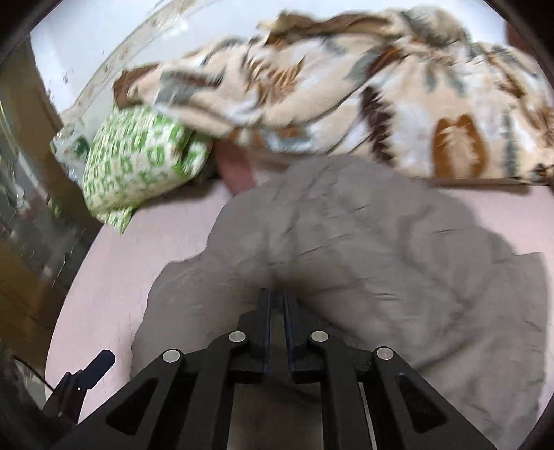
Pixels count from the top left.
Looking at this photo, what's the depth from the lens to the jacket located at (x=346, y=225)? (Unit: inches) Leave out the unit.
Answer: 6.1
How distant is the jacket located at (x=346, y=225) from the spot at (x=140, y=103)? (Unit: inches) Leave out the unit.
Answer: 19.2
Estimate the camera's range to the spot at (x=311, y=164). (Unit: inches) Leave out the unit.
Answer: 8.5
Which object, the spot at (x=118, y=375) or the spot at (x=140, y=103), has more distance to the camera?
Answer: spot at (x=140, y=103)
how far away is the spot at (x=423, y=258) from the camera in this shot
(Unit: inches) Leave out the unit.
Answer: 5.1
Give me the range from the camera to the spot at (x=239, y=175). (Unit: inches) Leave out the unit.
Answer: 16.0
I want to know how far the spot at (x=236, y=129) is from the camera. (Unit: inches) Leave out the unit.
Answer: 11.7
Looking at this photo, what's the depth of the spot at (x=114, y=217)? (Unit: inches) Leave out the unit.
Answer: 20.0
